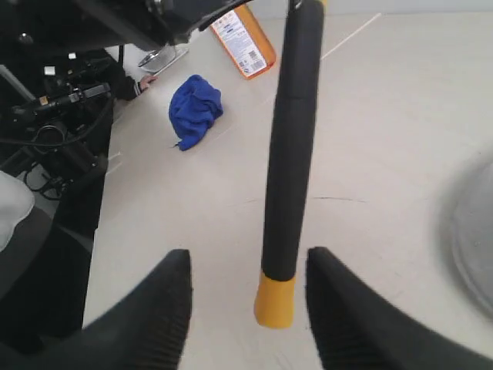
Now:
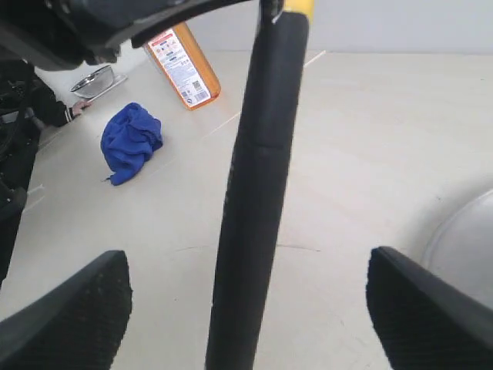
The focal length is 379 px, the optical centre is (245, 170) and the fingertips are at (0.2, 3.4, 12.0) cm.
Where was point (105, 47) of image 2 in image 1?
[183, 34]
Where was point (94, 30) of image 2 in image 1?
[177, 24]
